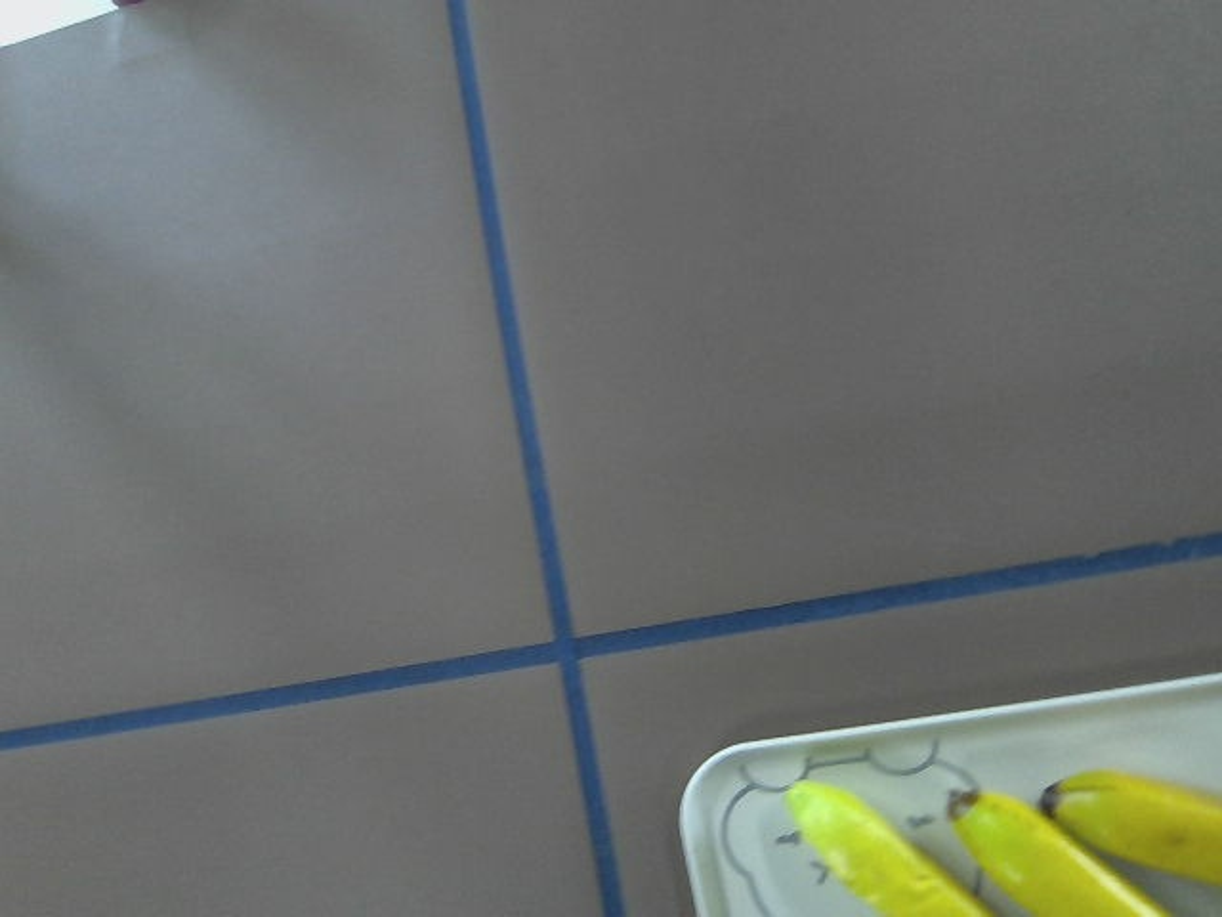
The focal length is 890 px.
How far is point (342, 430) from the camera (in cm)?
44.5
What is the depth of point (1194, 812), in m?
0.335
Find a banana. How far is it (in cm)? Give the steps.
Position in the image: (1152, 822)
Endpoints: (1126, 858), (1149, 779)
Apparent size = sqrt((1149 - 1126)**2 + (858 - 779)**2) = 82 px
Physical size ~ 3.1 cm
Distance = focal length * physical size / apparent size = 890 * 3.1 / 82 = 33.6 cm
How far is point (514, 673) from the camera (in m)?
0.412
